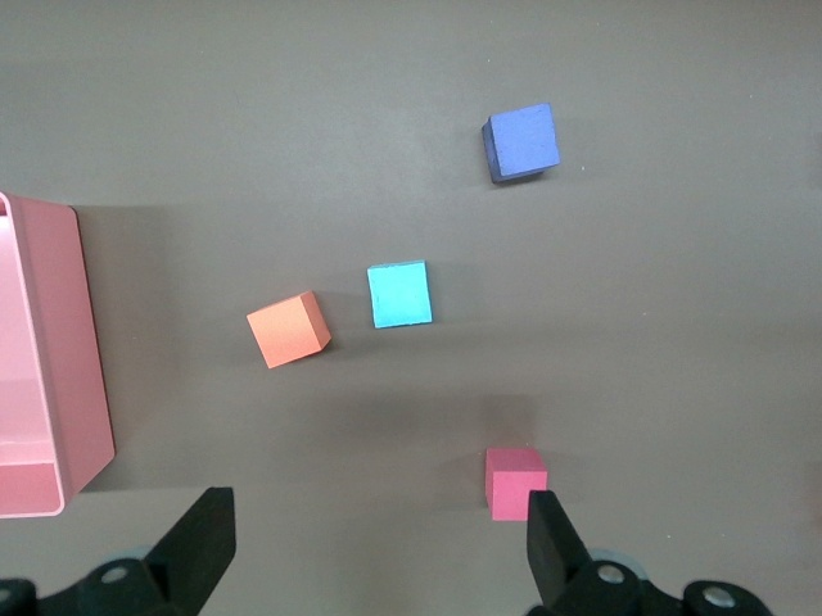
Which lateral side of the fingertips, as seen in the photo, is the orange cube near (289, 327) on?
left
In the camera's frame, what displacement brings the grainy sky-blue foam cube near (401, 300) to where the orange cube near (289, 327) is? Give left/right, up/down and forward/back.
4.4 inches left, 1.1 inches down, 0.1 inches forward
